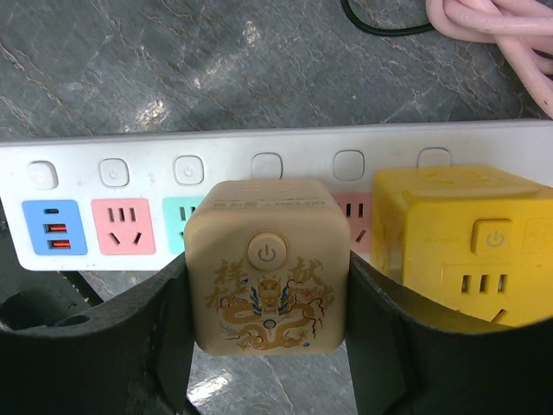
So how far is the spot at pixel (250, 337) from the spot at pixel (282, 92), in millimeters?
134 millimeters
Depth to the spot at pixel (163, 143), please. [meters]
0.176 meters
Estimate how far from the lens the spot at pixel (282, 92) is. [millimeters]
193 millimeters
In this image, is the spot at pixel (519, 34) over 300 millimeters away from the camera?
no
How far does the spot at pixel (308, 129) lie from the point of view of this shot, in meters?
0.171 meters
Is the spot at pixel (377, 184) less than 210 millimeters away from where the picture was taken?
yes
